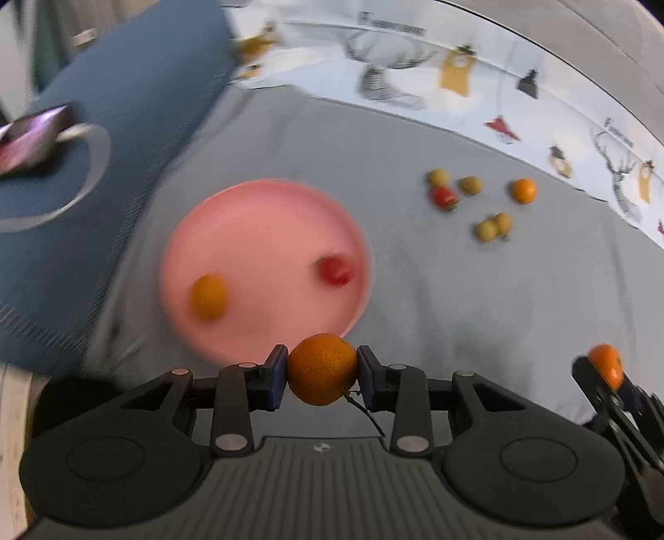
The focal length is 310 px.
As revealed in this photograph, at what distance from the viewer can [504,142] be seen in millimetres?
435

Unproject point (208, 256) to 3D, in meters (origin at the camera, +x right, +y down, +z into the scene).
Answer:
(-0.116, -0.021, 0.295)

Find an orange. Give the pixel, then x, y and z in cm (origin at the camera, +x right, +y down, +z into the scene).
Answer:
(323, 369), at (0.0, 3.8, 12.4)

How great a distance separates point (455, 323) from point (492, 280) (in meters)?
0.081

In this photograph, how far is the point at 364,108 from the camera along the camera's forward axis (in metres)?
0.430

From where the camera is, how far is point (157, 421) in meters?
0.062

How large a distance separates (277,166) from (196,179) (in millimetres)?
99

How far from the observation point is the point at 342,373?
0.125m

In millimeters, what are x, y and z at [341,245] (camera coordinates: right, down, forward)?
(17, -33, 311)

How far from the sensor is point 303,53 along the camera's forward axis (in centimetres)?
46.0

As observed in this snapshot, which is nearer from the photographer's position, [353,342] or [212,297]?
[212,297]

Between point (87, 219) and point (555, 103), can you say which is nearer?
point (87, 219)

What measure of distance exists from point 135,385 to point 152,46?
0.384 m

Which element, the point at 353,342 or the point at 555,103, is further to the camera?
the point at 555,103

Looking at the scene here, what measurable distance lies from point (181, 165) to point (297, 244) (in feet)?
0.596

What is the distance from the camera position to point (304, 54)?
460 millimetres

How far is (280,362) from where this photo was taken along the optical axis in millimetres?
121

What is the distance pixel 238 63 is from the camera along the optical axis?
0.432 m
